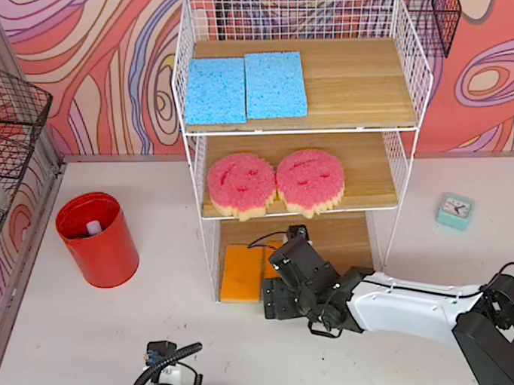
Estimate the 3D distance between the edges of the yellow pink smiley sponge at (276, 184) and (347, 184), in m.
0.103
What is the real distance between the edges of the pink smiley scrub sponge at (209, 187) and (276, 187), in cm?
9.7
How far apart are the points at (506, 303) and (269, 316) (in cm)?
41.4
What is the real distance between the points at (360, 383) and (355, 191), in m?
0.320
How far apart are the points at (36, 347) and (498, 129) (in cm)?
104.2
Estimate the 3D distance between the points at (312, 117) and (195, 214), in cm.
22.9
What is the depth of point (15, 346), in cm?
94.6
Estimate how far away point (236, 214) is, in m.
0.802
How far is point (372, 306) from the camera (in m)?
0.674
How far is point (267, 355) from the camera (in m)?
0.927
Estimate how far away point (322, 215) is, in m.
0.810
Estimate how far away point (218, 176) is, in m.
0.814
